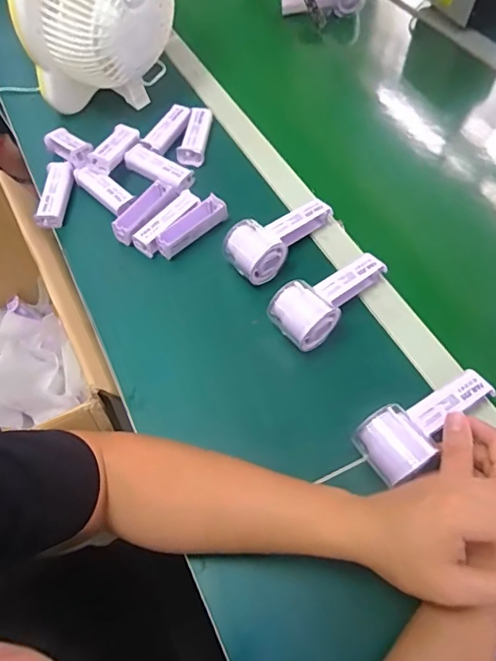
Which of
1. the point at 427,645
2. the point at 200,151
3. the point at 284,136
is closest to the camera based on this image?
the point at 427,645

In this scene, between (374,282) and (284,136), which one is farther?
(284,136)

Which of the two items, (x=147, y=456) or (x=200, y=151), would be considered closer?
(x=147, y=456)

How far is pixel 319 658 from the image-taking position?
0.403 metres

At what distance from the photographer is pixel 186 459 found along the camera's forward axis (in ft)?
1.391

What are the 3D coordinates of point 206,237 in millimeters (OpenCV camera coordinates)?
(-56, -123, 656)

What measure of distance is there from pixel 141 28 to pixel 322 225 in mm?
377

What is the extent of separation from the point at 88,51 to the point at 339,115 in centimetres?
58.0

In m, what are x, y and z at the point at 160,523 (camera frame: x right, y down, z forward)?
(-0.074, 0.161, 0.406)

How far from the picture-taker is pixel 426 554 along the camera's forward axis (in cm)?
34.4

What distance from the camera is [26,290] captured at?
877 mm

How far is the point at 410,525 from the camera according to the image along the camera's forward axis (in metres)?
0.352

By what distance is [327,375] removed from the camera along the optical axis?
1.837ft

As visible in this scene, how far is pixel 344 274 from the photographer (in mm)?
579

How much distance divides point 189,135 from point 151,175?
0.089m

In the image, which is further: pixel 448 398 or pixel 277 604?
pixel 448 398

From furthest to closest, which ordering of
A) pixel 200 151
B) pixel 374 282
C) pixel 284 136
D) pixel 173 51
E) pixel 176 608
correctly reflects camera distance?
pixel 284 136, pixel 173 51, pixel 200 151, pixel 374 282, pixel 176 608

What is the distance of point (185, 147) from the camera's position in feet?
2.336

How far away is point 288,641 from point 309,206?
0.473 meters

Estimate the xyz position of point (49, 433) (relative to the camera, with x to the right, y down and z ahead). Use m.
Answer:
(-0.172, 0.089, 0.409)

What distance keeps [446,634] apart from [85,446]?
0.315 m

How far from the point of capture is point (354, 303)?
0.595m

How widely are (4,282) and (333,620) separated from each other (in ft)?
2.407
